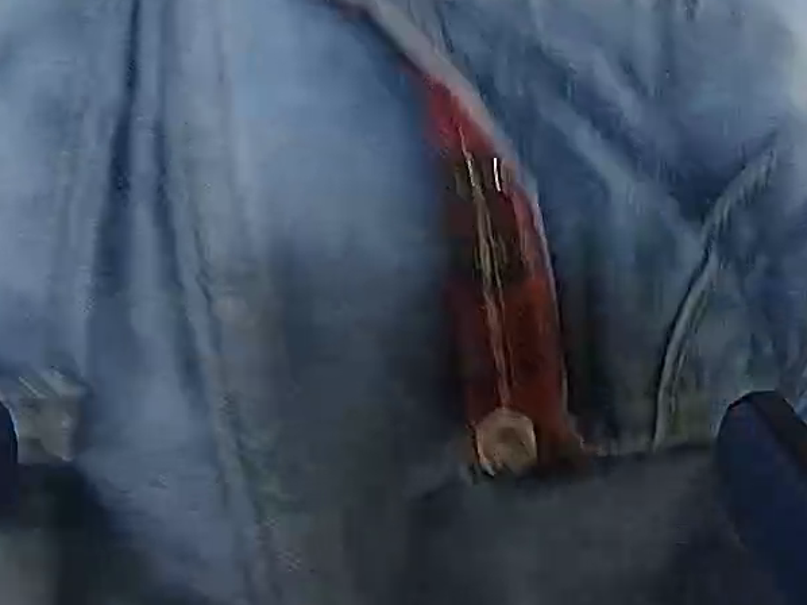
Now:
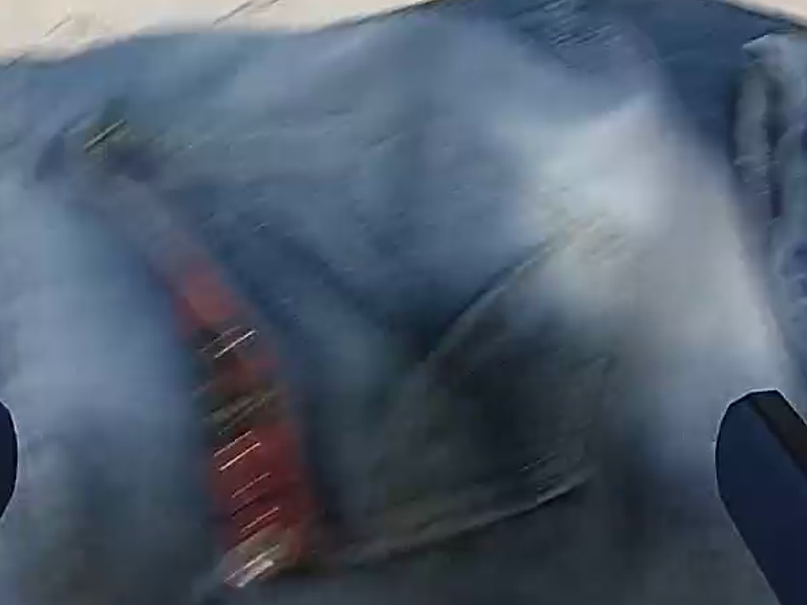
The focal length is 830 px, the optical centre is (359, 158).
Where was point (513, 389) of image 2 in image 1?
[782, 273]
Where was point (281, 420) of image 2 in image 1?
[544, 271]
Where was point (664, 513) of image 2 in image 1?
out of view
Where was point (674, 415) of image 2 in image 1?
out of view
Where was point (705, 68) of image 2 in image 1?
out of view
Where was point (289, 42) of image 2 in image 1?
out of view
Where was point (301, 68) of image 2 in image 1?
out of view
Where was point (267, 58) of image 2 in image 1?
out of view
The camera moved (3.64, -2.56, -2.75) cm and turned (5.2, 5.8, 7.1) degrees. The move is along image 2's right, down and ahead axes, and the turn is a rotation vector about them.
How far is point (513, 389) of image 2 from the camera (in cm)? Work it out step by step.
Match in image 1: (782, 273)
Lens distortion: too large to triangulate
Depth ≈ 18.0 cm
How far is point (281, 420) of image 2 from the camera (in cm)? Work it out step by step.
Match in image 1: (544, 271)
Lens distortion: too large to triangulate
Depth ≈ 16.4 cm
